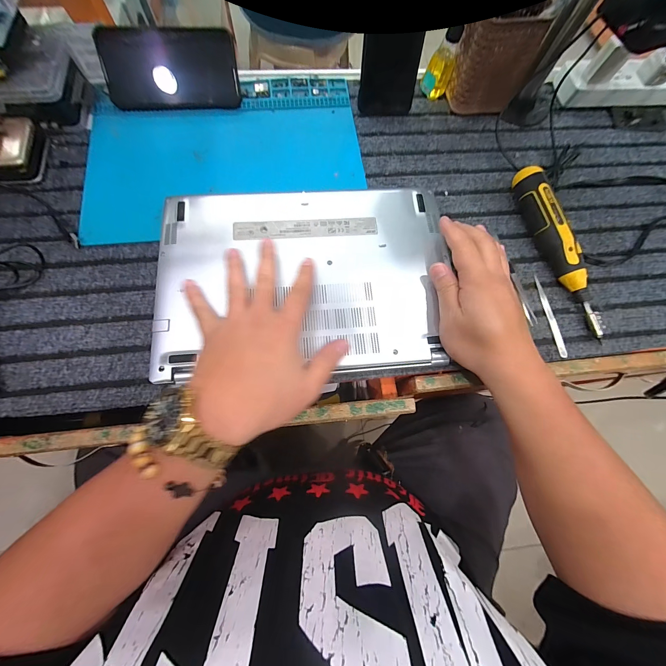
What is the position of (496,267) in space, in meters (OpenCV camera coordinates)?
(0.165, -0.066, 0.295)

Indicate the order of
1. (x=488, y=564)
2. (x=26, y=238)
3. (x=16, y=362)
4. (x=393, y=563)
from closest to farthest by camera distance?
(x=393, y=563) < (x=16, y=362) < (x=26, y=238) < (x=488, y=564)

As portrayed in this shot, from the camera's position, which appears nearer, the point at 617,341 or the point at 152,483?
the point at 152,483

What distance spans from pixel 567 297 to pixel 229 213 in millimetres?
410

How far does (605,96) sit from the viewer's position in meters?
0.433

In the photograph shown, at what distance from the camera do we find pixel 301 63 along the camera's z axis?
0.984m

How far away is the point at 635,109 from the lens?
44.1 cm

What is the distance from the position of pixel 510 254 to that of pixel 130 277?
1.492ft

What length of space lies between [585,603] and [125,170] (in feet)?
2.119

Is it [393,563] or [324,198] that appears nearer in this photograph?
[393,563]

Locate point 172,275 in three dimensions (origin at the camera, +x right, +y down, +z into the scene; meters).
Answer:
(-0.167, -0.060, 0.306)

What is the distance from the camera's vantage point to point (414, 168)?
0.397m

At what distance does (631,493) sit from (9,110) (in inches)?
28.72

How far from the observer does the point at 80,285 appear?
0.326 metres

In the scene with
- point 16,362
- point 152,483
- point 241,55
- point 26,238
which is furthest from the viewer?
point 241,55

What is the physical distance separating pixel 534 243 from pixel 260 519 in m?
0.465

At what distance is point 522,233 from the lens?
379 millimetres

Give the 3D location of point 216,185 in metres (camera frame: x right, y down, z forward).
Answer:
(-0.146, -0.185, 0.368)

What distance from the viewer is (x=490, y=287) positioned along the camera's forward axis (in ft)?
0.901

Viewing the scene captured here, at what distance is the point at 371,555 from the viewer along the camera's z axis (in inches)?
10.62

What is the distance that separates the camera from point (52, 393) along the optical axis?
0.297m

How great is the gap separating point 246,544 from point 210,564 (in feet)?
0.111

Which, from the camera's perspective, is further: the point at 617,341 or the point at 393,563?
the point at 617,341
